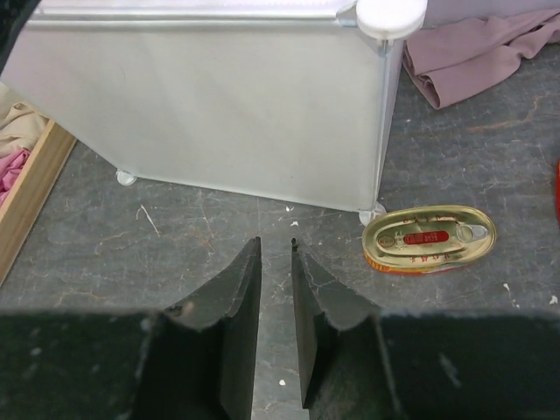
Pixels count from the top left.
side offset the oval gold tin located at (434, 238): 18.3 cm right
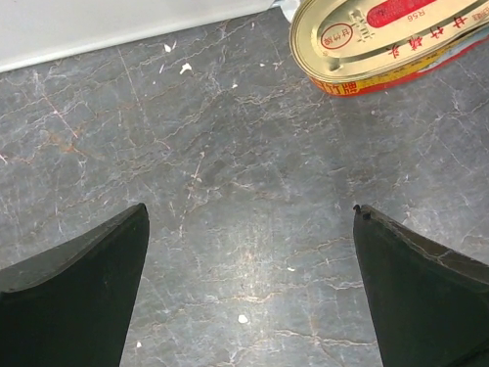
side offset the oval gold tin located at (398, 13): 8.7 cm right
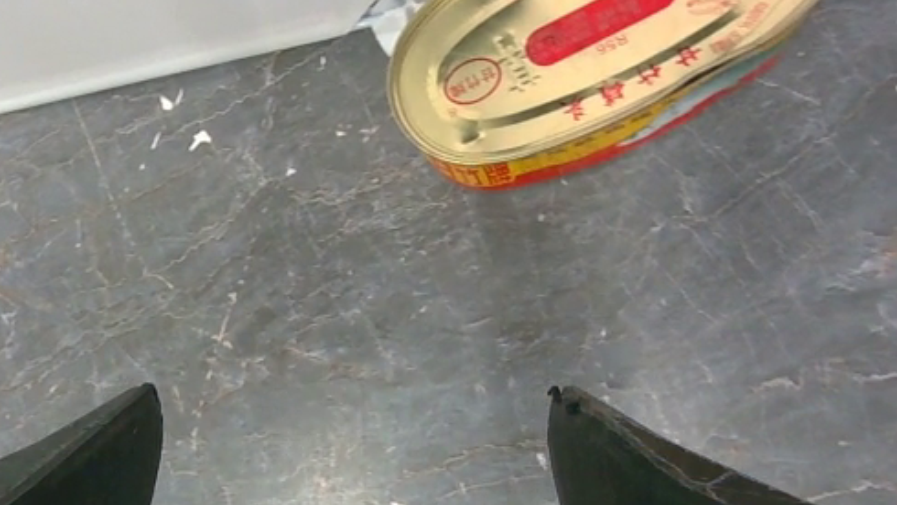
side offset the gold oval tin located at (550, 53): 6.5 cm right
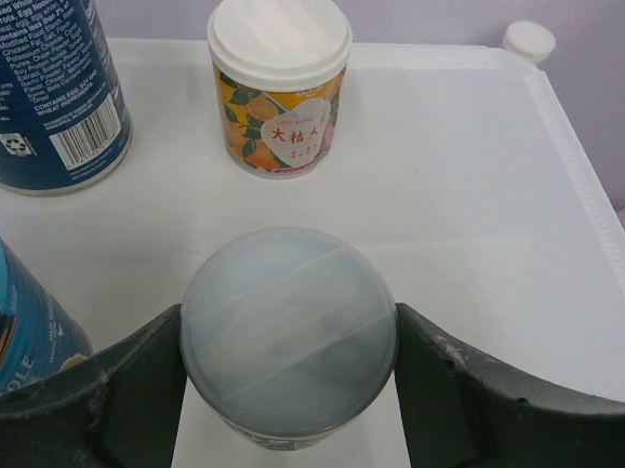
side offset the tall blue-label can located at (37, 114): 10.7 cm left
